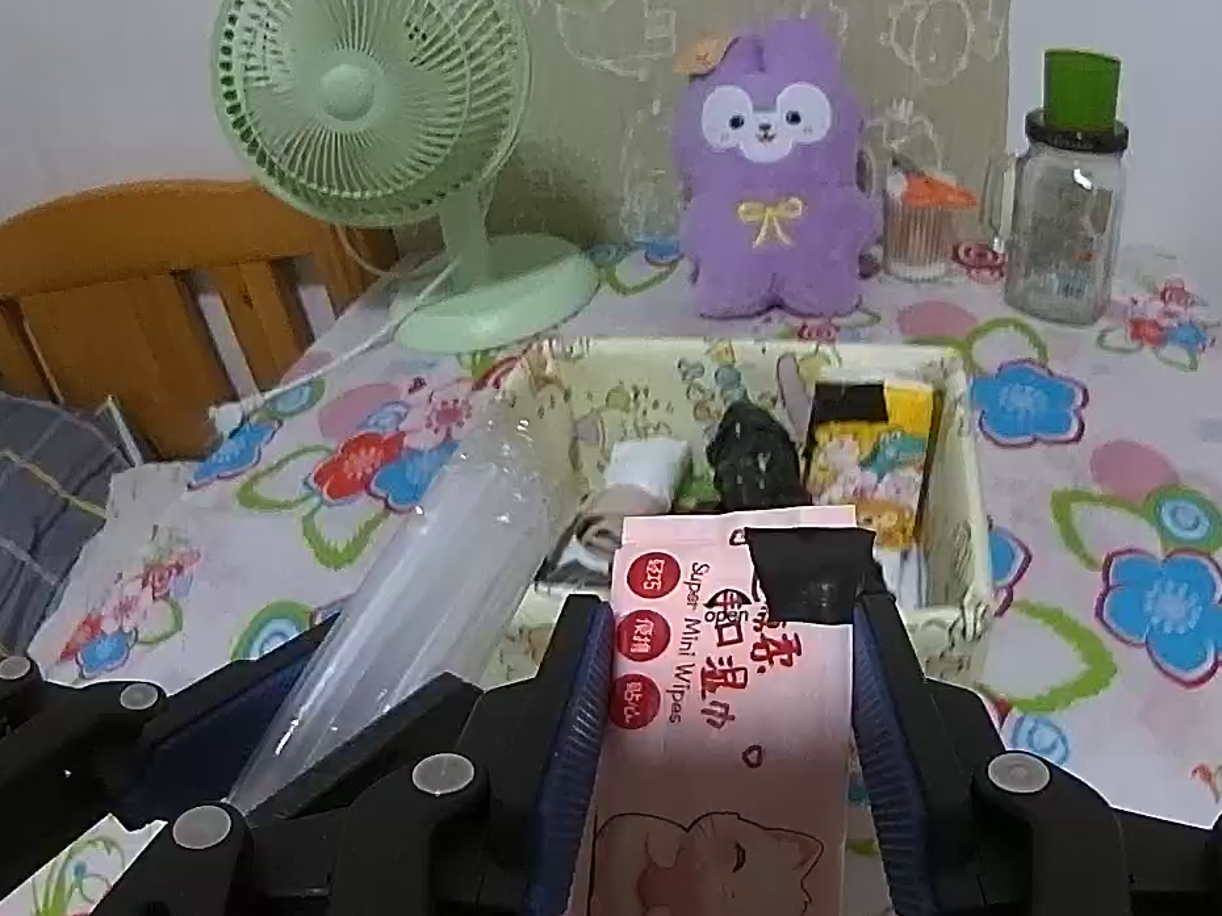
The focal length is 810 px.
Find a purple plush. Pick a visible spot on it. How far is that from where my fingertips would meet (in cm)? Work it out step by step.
Where the fingertips would meet: at (735, 639), depth ≈ 12.9 cm
Purple plush: at (782, 218), depth ≈ 53.4 cm
Forward = object depth - fingertip depth = 53.4 - 12.9 = 40.5 cm
Right of the fingertips ≈ 3.5 cm
Down from the fingertips ≈ -17.0 cm
Straight-line distance = √(forward² + right² + down²) = √(40.5² + 3.5² + (-17.0)²) = 44.1 cm
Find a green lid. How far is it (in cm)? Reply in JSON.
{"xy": [1080, 83], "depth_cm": 44.9}
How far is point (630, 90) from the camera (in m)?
0.624
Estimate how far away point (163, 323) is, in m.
0.791
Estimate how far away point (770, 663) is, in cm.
11.3
